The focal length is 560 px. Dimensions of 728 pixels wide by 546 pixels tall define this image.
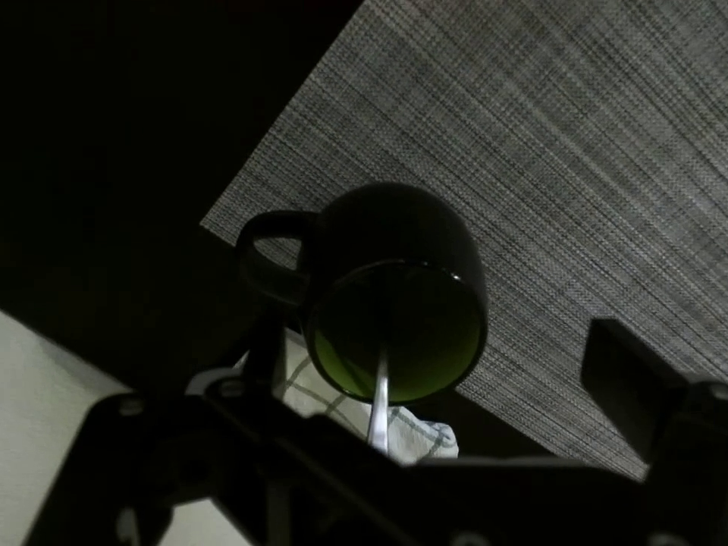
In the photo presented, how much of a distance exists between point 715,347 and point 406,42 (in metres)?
0.318

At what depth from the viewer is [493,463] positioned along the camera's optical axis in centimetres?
9.8

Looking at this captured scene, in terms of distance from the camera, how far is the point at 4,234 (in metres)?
0.342

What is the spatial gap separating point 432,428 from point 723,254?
229mm

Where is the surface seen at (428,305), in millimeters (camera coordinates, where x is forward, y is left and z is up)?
(275, -31, -16)

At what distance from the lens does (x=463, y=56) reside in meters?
0.307

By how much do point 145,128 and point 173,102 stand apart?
0.023 m

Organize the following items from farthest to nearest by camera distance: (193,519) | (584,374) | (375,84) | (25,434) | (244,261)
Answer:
1. (193,519)
2. (25,434)
3. (375,84)
4. (244,261)
5. (584,374)

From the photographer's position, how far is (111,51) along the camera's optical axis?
0.292 m

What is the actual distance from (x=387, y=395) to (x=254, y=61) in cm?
19.1

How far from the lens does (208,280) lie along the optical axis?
0.370 m

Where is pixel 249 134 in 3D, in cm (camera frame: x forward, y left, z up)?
(32.0, 6.7, 8.1)

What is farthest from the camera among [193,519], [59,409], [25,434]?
[193,519]

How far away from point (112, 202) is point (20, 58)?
9.1 centimetres

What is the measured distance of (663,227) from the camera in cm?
37.0

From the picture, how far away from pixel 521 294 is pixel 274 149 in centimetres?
19.4

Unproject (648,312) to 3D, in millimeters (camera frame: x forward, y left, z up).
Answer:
(404, -199, -27)

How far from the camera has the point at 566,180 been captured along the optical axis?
1.145 feet

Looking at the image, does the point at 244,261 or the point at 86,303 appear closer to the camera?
the point at 244,261

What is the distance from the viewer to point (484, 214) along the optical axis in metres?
0.357

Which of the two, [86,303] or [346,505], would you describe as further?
[86,303]

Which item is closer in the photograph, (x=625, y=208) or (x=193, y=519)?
(x=625, y=208)

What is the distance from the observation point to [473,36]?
30.2 centimetres
